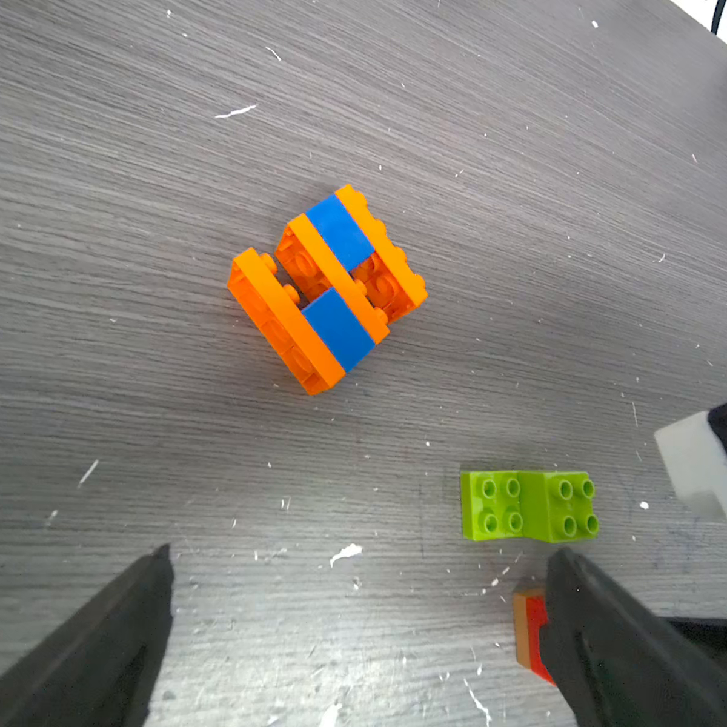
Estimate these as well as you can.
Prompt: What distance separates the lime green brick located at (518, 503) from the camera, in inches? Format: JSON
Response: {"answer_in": 8.6}

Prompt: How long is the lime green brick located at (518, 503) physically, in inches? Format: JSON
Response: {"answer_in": 2.6}

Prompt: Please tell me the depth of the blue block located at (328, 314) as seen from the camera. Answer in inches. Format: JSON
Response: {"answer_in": 6.9}

